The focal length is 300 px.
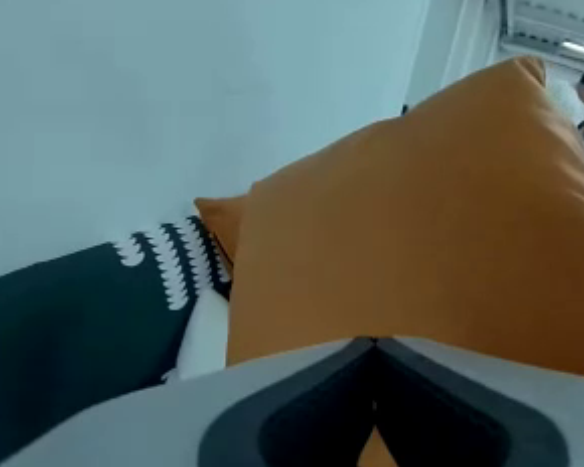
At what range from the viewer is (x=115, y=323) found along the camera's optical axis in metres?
0.557

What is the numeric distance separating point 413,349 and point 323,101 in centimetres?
93.9

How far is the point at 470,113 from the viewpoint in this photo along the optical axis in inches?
6.10

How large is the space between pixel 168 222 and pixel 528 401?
2.290 ft

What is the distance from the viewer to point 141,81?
0.491 metres

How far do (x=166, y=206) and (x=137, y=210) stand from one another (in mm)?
63

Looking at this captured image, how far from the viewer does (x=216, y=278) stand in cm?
71.8

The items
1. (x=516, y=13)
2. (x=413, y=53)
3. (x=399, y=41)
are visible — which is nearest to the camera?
(x=399, y=41)

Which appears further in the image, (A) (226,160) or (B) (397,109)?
(B) (397,109)

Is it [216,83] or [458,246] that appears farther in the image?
[216,83]

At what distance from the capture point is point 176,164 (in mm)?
627

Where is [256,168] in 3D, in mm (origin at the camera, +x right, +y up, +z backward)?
(-98, 173, -817)

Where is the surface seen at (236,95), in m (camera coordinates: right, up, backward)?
(-0.136, 0.306, -0.658)

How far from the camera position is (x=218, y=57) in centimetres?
57.7

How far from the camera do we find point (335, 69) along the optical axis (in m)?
0.879

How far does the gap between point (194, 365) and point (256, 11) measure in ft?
2.477

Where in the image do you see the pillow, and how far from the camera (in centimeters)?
[433, 246], 14.4 centimeters

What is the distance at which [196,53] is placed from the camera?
1.761 feet
